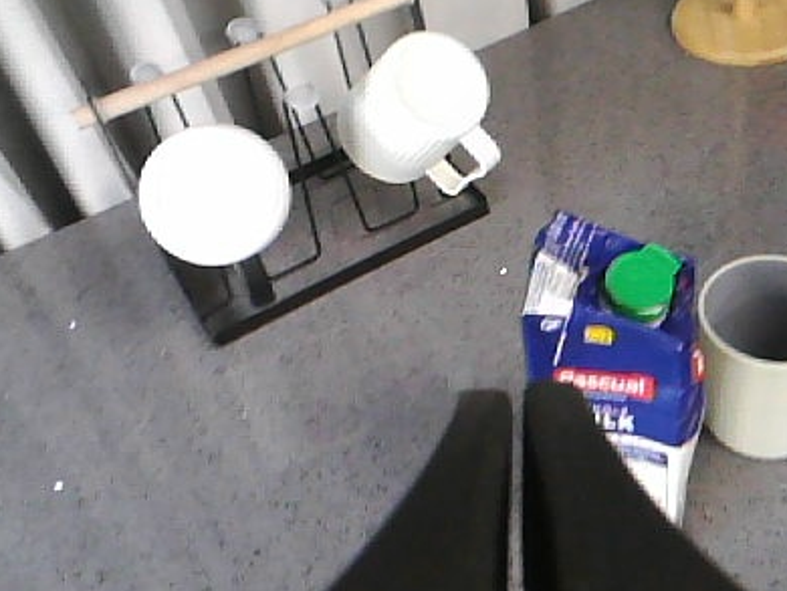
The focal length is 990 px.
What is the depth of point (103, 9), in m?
0.720
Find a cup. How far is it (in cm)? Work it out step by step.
Position in the image: (775, 313)
Edge pixels: (771, 254), (782, 455)
Apparent size = sqrt((782 - 771)^2 + (455 - 254)^2) = 201 px
Physical size: about 11.8 cm
Depth = focal length * physical size / apparent size = 990 * 11.8 / 201 = 58.1 cm
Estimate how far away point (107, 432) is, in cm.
65.2
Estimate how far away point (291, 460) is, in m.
0.627
